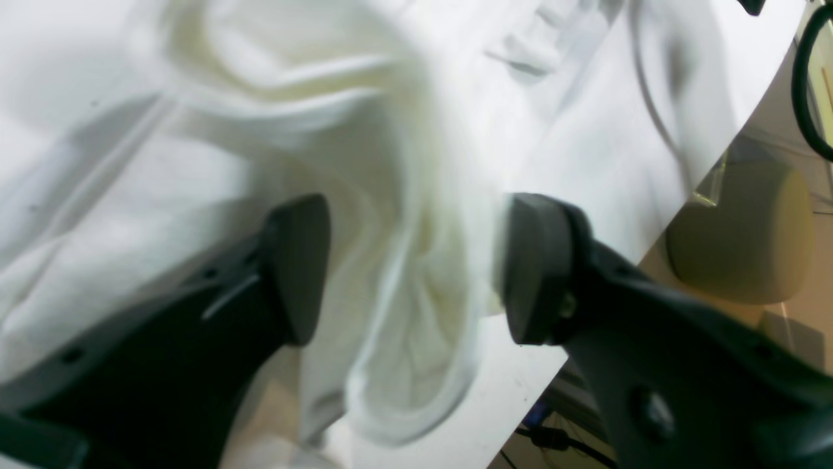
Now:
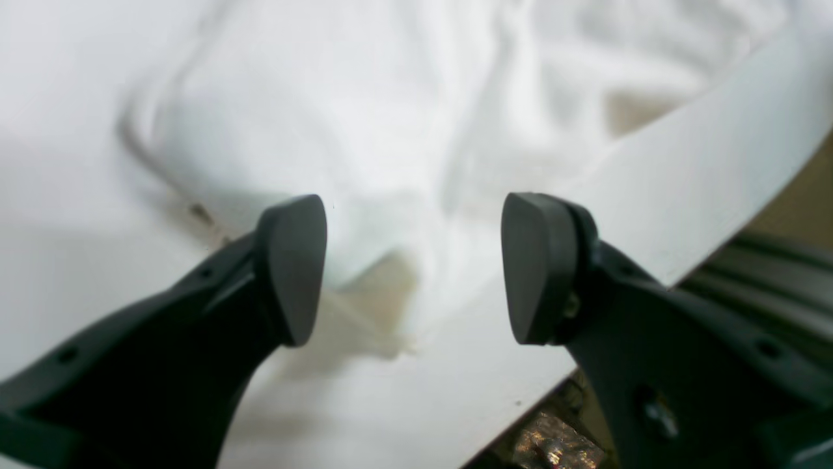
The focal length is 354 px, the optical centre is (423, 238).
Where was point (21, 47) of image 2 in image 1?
out of view
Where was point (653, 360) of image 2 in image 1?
on the gripper
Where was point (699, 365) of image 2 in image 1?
on the gripper
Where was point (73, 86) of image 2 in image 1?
out of view
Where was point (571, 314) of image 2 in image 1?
on the gripper
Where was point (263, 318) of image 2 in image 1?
on the gripper
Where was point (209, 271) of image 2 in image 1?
on the gripper
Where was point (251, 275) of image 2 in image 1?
on the gripper
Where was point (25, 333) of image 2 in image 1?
out of view
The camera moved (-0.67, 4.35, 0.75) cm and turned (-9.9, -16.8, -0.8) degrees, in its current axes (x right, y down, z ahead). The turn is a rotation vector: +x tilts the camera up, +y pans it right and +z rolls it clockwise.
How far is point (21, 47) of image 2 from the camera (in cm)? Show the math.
Match in image 1: out of view, so can't triangulate
Estimated depth ≈ 13.5 cm
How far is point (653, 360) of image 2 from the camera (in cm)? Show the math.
Match in image 1: it moves with the camera, so can't triangulate
Estimated depth ≈ 6.6 cm
